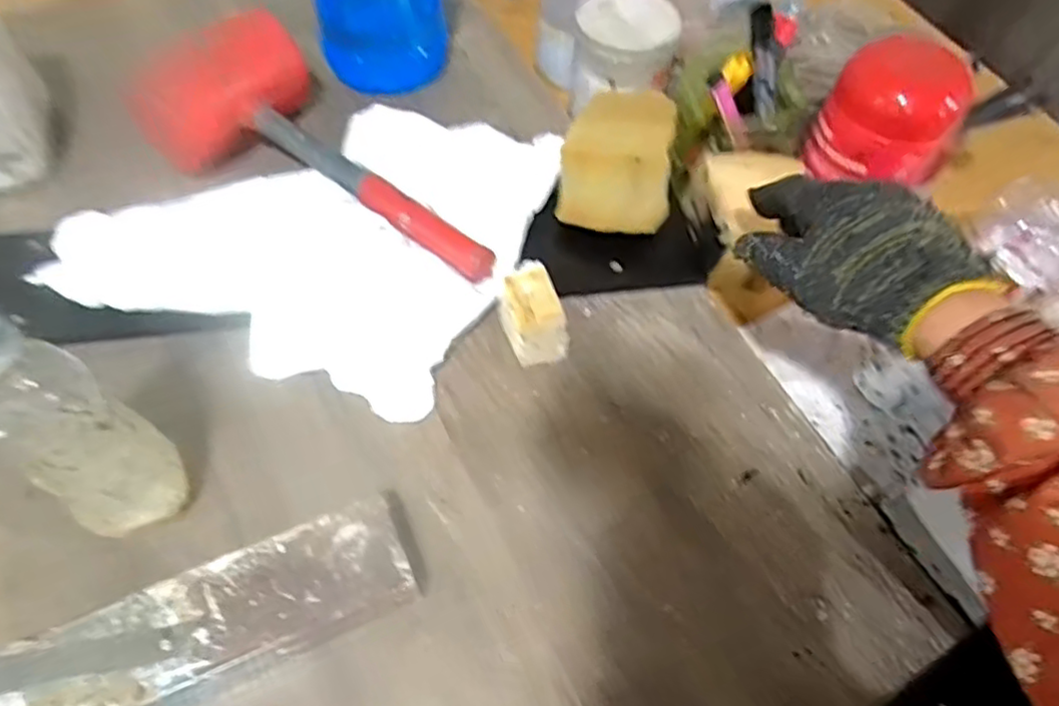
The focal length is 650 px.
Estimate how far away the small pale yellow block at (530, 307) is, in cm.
43.9
